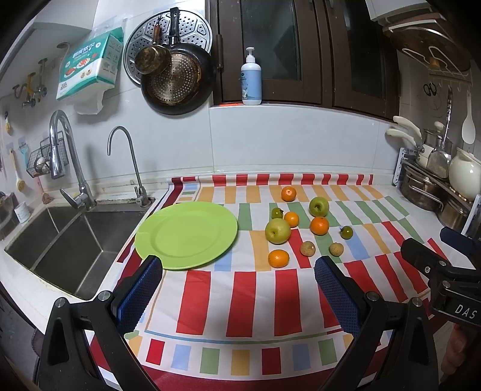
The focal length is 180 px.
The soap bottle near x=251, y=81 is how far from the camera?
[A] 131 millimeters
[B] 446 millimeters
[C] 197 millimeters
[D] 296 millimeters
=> B
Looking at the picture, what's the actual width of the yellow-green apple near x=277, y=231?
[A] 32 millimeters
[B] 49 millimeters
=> B
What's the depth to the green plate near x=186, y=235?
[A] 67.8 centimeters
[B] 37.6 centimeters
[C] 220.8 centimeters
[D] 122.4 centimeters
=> B
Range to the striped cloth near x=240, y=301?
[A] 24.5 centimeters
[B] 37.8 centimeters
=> A
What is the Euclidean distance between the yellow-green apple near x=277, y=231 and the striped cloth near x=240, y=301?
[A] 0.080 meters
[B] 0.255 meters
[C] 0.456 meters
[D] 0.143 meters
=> D
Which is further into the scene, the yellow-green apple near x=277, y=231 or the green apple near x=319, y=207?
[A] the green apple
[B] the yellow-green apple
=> A
